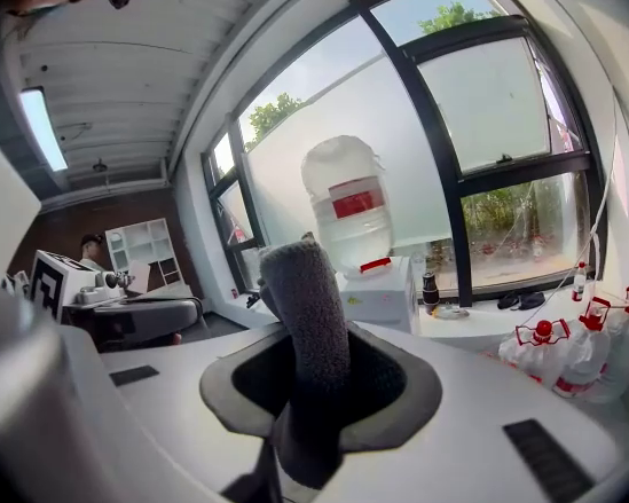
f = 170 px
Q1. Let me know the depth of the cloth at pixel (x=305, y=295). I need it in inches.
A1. 3.1 in.

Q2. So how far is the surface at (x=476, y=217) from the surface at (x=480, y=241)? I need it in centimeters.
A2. 15.0 cm.

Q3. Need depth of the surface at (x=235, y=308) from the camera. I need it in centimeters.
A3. 217.2 cm.

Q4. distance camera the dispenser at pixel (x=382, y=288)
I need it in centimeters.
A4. 48.9 cm.

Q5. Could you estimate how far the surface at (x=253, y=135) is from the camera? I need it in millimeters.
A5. 1519 mm.

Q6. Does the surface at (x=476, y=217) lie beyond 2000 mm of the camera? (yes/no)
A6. No.

